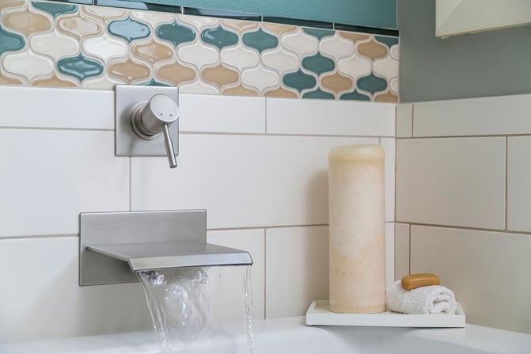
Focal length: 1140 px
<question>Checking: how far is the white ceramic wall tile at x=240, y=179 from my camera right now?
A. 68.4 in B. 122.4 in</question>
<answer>A. 68.4 in</answer>
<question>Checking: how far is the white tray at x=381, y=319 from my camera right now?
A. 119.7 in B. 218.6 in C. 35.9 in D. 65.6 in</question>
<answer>D. 65.6 in</answer>
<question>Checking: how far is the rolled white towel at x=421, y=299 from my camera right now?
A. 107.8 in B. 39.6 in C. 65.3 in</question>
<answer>C. 65.3 in</answer>
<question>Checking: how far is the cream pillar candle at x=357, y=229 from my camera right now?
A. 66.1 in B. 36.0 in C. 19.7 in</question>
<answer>A. 66.1 in</answer>
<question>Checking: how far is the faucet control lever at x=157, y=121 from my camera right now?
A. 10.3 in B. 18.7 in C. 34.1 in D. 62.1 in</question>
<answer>D. 62.1 in</answer>
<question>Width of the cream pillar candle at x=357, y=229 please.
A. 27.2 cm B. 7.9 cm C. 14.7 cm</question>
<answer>B. 7.9 cm</answer>
